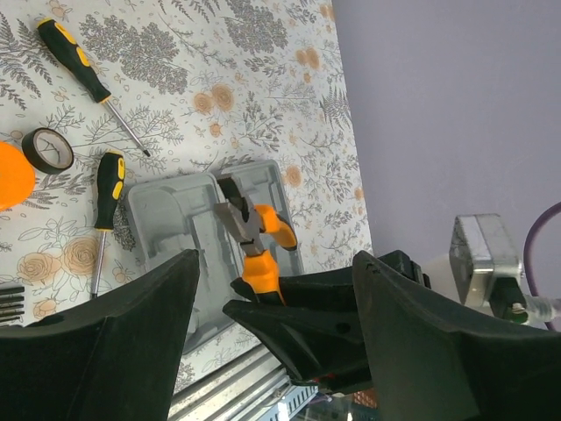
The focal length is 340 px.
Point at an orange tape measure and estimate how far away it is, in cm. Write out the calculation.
Location: (16, 171)
Edge pixels: (17, 149), (17, 203)
Size in pixels = 203 - 149 = 54 px
True size ≈ 4.7 cm
Depth = focal length · true size / size in pixels = 340 · 4.7 / 54 = 29.6 cm
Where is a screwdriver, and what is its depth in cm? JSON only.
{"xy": [61, 43], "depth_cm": 32.3}
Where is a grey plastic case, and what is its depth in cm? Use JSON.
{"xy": [172, 219], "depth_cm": 41.3}
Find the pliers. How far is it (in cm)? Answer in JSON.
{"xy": [246, 219], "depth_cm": 20.0}
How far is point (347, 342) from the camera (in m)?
0.22
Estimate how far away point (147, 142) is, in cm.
40.3
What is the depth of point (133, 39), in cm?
40.4
